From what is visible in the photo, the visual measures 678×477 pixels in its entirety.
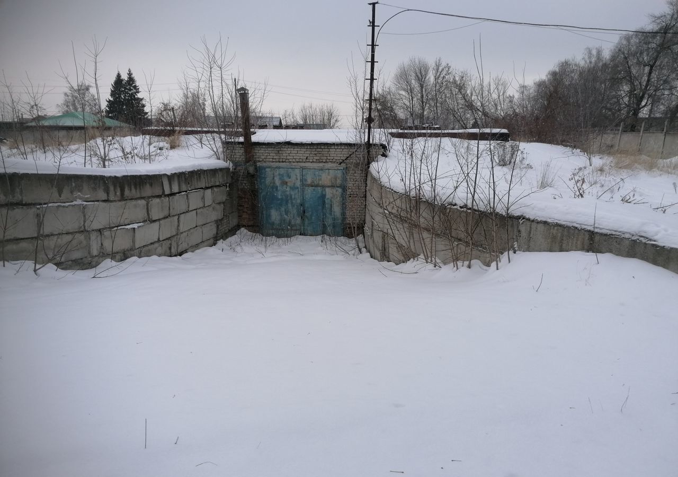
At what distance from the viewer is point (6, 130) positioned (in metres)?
4.40

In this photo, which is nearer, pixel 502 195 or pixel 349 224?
pixel 502 195

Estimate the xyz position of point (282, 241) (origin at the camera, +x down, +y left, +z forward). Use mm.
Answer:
(75, 1461, 9555)

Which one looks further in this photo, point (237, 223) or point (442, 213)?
point (237, 223)

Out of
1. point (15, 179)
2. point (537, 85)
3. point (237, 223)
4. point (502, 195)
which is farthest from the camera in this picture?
point (537, 85)

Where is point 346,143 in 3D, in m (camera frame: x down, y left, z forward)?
(-2.47, -0.19, 9.58)

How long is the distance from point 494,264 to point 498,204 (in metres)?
0.74

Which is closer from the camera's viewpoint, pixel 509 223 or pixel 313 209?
pixel 509 223

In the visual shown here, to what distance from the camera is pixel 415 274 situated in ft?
16.4

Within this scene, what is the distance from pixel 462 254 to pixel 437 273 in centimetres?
38

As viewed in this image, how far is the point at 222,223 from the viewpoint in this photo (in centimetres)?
869

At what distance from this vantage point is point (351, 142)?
9539mm

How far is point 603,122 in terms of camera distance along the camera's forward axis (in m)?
25.0

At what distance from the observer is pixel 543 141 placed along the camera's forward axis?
17.3 meters

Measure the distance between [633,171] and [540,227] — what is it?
9.22m

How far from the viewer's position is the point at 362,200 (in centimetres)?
976

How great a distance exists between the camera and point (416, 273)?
500 cm

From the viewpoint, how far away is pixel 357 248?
8750mm

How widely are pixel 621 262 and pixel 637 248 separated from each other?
0.17 metres

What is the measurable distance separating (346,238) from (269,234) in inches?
83.5

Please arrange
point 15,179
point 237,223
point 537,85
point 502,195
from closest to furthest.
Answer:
point 15,179 < point 502,195 < point 237,223 < point 537,85

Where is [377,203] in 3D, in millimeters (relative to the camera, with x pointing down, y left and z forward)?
(-687, -761, 7305)

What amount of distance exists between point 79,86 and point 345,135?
6.01 meters
